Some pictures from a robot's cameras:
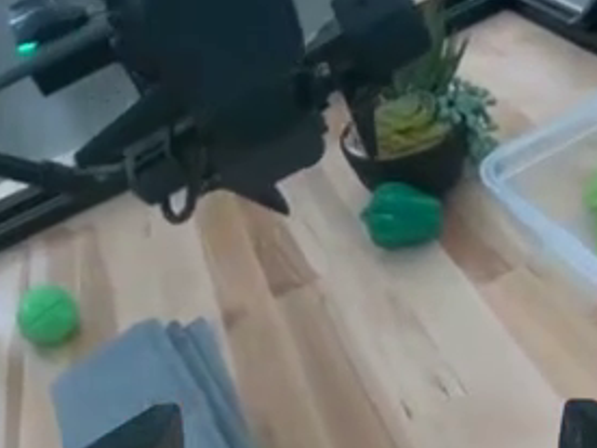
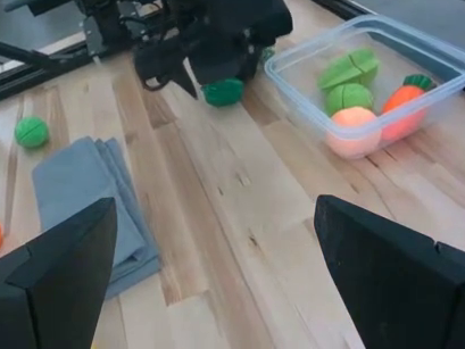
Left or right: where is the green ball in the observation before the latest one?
left

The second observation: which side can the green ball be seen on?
left

